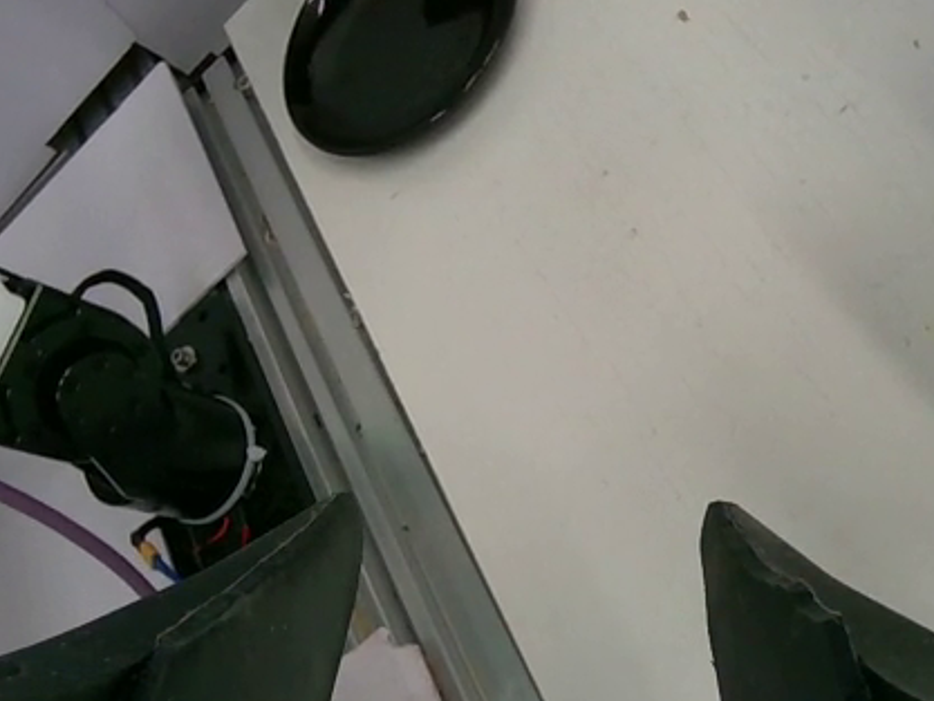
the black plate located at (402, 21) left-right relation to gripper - left
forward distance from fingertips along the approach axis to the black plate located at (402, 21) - 38.2 cm
